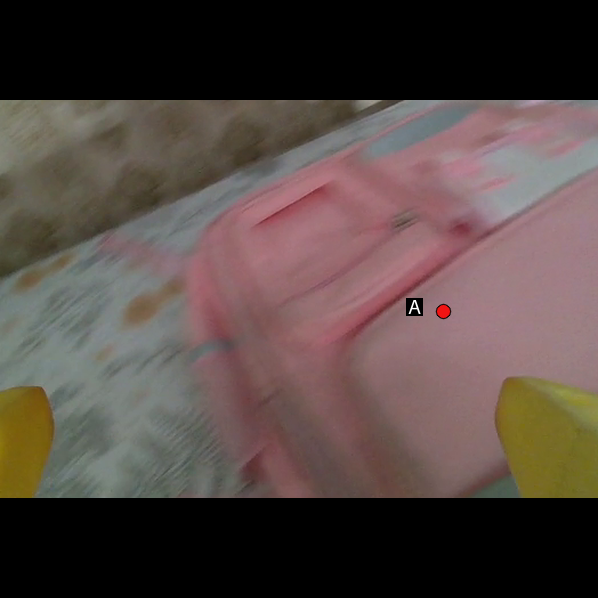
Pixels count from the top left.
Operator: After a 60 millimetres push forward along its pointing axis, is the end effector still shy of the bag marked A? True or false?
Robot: True.
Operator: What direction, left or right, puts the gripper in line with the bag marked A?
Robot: Right.
